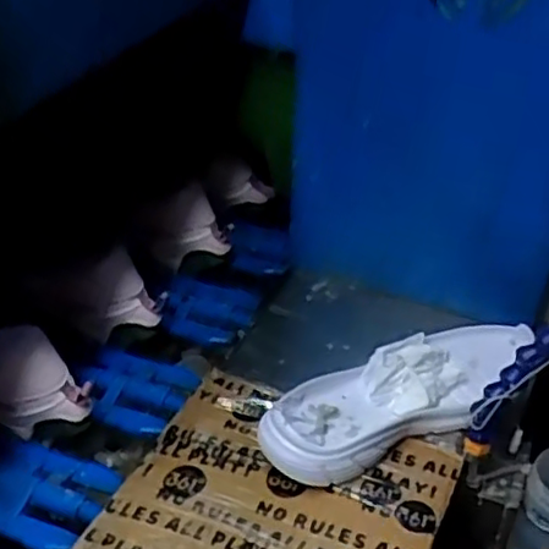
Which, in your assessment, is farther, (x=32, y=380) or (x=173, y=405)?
(x=173, y=405)

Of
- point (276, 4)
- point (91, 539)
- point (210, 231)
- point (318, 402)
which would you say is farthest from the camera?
point (210, 231)

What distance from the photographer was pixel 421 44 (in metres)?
0.74

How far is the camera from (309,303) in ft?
2.74

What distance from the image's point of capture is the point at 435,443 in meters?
0.67

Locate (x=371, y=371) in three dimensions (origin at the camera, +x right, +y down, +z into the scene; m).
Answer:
(0.088, 0.088, 0.689)

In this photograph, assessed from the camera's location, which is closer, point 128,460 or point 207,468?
point 207,468

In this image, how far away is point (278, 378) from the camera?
76.9 cm

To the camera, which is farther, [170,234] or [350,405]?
[170,234]

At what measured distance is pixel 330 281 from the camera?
2.814 ft

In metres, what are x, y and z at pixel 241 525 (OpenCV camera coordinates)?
(-0.026, 0.197, 0.591)

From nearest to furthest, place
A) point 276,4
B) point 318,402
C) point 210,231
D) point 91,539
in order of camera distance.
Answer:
point 91,539 < point 318,402 < point 276,4 < point 210,231

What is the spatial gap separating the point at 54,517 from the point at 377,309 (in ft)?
1.29

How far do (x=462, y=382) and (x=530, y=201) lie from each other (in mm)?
408

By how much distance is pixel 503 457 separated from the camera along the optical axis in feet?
2.41

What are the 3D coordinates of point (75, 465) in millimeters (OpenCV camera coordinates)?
(-180, 173, 695)

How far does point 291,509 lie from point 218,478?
0.07 m

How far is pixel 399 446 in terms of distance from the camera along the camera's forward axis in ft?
2.17

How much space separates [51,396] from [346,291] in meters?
0.34

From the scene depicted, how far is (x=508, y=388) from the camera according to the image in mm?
621

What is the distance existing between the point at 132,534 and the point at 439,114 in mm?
555

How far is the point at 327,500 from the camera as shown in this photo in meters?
0.61

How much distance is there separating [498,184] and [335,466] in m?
0.55
